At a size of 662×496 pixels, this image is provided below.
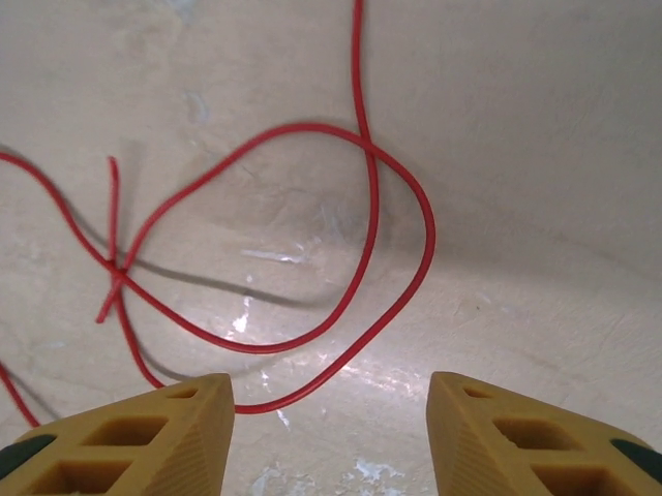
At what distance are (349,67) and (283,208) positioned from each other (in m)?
0.057

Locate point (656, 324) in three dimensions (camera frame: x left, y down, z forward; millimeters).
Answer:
(-113, 28, 140)

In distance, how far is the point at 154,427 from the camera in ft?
0.236

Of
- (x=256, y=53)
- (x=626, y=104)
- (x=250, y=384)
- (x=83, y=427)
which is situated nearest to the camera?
(x=83, y=427)

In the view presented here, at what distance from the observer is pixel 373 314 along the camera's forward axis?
159 millimetres

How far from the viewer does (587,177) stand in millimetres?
137

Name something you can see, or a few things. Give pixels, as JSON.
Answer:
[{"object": "loose red cable", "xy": [310, 258]}]

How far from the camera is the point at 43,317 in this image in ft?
0.626

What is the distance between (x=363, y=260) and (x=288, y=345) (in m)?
0.047

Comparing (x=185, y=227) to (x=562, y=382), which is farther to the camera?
(x=185, y=227)

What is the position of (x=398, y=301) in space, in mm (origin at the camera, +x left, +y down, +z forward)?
(-27, 21, 155)

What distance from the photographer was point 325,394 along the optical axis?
0.168 m

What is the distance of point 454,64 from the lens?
0.140m

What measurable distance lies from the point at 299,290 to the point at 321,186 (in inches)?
1.67

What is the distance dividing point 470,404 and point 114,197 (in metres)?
0.160

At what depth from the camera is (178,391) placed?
81 millimetres

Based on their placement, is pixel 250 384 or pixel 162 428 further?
pixel 250 384

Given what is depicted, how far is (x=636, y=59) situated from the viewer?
0.423 ft
